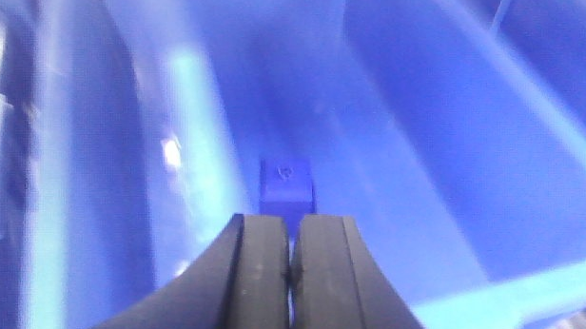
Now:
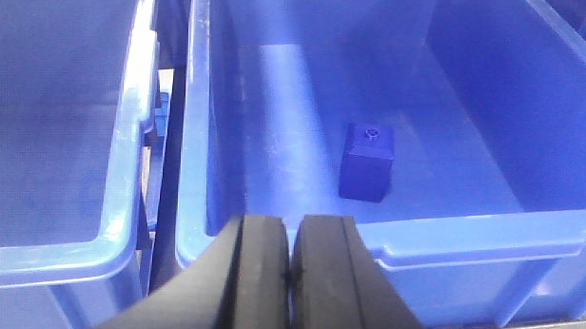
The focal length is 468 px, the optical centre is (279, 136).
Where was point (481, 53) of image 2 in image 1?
[398, 53]
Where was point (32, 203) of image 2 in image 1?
out of view
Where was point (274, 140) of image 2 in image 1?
[180, 179]
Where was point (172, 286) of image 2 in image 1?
on the gripper
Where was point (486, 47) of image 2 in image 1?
[403, 46]
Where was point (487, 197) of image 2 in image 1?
[420, 217]
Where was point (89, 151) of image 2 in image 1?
out of view
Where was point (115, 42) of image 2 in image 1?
out of view
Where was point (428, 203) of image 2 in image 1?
hidden
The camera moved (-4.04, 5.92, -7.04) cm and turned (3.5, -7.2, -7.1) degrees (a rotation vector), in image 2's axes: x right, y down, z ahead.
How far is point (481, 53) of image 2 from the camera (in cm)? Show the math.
Same point in image 1: (398, 53)
Lens distortion: small
Corrected for the turn = (398, 53) rotated by (-3.5, 7.2, 7.1) degrees = (470, 99)
Shift in y = 99 - 53 = 46 px
Pixels from centre = 99 - 136 = -37 px
Depth = (focal length · move down - pixels from centre · move ahead) / shift = (468 · 5.92 - (-37) · (-7.04)) / 46 = (2770.56 - 260.48) / 46 = 2510.08 / 46 = 54.6 cm
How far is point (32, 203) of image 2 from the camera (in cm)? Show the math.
Same point in image 1: out of view, so can't triangulate
Depth by eye ≈ 47.3 cm
